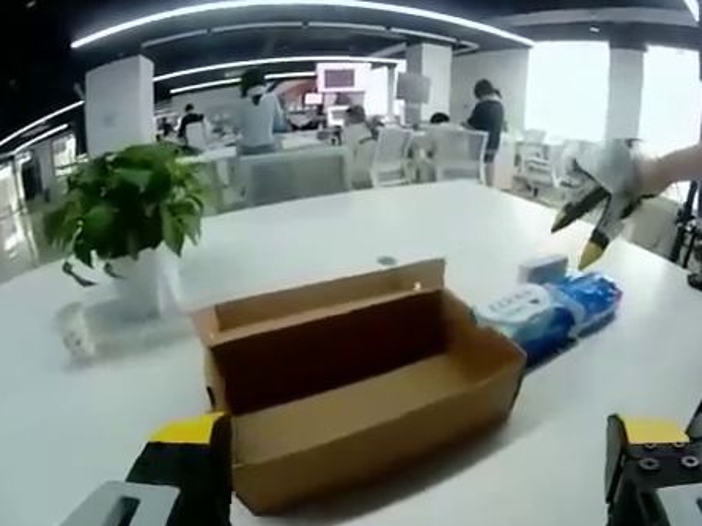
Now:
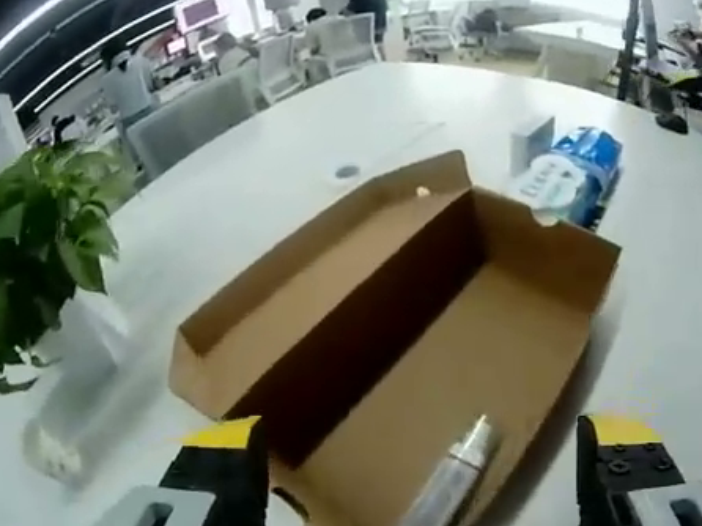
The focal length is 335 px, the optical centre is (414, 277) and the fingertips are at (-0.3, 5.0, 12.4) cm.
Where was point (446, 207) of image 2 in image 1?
[413, 294]
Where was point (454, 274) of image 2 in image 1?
[413, 349]
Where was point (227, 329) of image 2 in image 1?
[244, 324]
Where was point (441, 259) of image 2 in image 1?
[400, 331]
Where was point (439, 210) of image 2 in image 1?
[407, 294]
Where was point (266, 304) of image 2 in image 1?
[279, 319]
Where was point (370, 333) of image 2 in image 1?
[328, 355]
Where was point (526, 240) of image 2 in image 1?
[468, 337]
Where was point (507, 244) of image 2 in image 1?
[457, 340]
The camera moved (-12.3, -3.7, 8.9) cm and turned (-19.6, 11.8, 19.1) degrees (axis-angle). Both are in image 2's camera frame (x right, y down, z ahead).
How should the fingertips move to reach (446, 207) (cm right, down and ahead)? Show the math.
Match in image 1: (413, 294)
Lens distortion: small
Without the rotation = (413, 294) rotated by (19.6, -11.8, -19.1) degrees = (328, 189)
Parallax in x = 328 - 446 = -118 px
Pixels from centre = 328 - 414 = -86 px
Depth = (focal length * move right - pixels from centre * move ahead) / parallax = (335 * (-12.3) - (-86) * 8.9) / (-118) = (-4120.5 - (-765.4)) / (-118) = -3355.1 / (-118) = 28.4 cm
Right of the camera = (x - centre x) * depth / focal length = (446 - 414) * 28.4 / 335 = 2.7 cm
Down from the camera = (y - centre y) * depth / focal length = (207 - 277) * 28.4 / 335 = -5.9 cm
Offset = (right, down, depth) - fingertips = (2.7, -5.9, 28.4) - (-0.3, 5.0, 12.4) = (3.0, -10.9, 16.0) cm
If I closed now, would that point be between the fingertips? no
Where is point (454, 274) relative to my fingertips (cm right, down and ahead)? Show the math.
Match in image 1: (413, 349)
Lens distortion: small
Without the rotation = (413, 349) rotated by (19.6, -11.8, -19.1) degrees = (349, 243)
Parallax in x = 349 - 454 = -105 px
Pixels from centre = 349 - 414 = -65 px
Depth = (focal length * move right - pixels from centre * move ahead) / parallax = (335 * (-12.3) - (-65) * 8.9) / (-105) = (-4120.5 - (-578.5)) / (-105) = -3542 / (-105) = 33.7 cm
Right of the camera = (x - centre x) * depth / focal length = (454 - 414) * 33.7 / 335 = 4.0 cm
Down from the camera = (y - centre y) * depth / focal length = (274 - 277) * 33.7 / 335 = -0.3 cm
Offset = (right, down, depth) - fingertips = (4.0, -0.3, 33.7) - (-0.3, 5.0, 12.4) = (4.3, -5.3, 21.3) cm
If I closed now, would that point be between the fingertips? no
